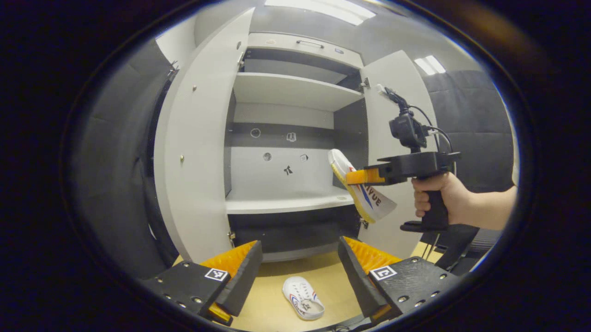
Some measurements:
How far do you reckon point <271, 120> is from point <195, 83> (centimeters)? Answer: approximately 47.5 cm
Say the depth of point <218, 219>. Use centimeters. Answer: approximately 27.0 cm
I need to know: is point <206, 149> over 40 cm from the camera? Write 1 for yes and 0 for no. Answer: 0
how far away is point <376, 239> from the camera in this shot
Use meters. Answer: approximately 0.425 m
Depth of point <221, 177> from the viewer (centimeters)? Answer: approximately 32.2 cm
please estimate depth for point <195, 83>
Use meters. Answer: approximately 0.122 m
